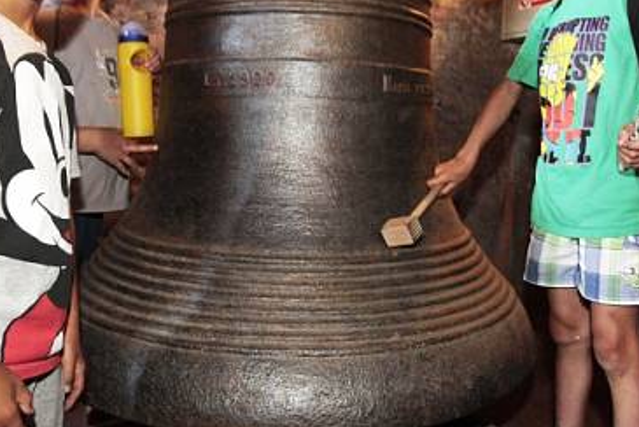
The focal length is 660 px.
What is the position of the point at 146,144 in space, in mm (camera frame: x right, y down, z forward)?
(-605, -248, 2319)

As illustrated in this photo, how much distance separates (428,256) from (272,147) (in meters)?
0.46

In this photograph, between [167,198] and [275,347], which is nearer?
[275,347]

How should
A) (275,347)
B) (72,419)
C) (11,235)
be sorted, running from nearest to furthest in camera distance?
(11,235)
(275,347)
(72,419)

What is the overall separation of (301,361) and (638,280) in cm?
78

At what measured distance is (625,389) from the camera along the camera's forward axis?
1544mm

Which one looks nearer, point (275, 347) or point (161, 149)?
point (275, 347)

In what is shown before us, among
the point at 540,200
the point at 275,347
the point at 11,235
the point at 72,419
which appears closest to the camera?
the point at 11,235

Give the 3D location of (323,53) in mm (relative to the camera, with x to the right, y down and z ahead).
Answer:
(9, -386, 1555)

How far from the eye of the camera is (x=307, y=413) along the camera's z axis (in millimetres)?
1360

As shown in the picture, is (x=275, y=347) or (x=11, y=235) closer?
(x=11, y=235)

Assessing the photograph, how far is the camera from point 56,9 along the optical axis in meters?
2.39

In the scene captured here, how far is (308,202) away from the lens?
1.55m

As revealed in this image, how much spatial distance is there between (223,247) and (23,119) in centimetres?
54

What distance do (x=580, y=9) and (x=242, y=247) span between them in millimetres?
1007

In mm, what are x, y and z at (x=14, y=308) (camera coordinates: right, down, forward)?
(-517, 159, 1153)

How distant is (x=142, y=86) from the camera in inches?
86.5

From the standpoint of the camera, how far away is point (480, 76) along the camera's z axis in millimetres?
3769

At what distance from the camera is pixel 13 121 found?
1.14 m

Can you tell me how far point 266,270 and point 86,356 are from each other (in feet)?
1.54

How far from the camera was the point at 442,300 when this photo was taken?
5.09 ft

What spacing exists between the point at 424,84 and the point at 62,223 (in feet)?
3.21

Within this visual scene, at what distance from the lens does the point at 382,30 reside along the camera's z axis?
63.1 inches
